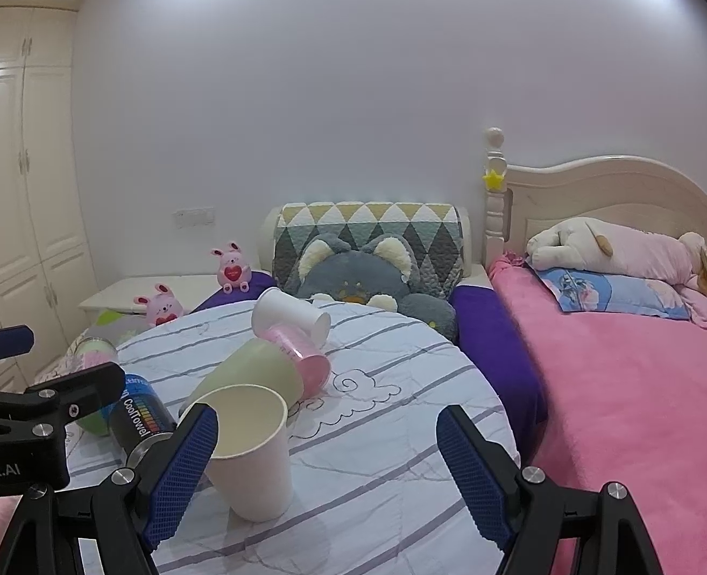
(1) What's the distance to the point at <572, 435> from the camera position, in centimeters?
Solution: 41.9
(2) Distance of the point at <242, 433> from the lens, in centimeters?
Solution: 21.1
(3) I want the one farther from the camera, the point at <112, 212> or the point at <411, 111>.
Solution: point at <112, 212>
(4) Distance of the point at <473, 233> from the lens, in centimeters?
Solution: 120.1
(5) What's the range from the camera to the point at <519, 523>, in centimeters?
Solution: 5.6
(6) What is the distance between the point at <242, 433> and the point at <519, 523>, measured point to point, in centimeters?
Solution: 20.2
